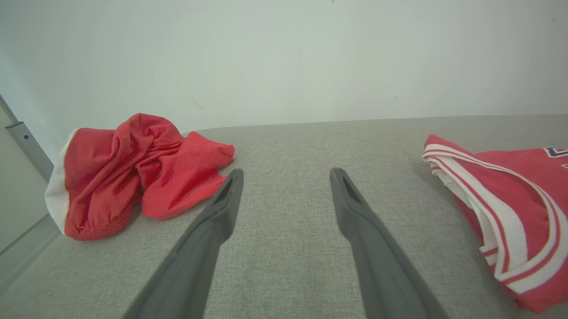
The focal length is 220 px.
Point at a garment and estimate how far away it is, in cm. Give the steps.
Location: (131, 165)
Edges: (126, 121), (150, 216)
Apparent size = sqrt((150 - 126)^2 + (216 - 121)^2) = 98 px
True size: about 11.9 cm
Depth = focal length * true size / apparent size = 220 * 11.9 / 98 = 26.7 cm
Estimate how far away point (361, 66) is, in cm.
57.8
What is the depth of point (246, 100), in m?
0.638
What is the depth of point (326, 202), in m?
0.257
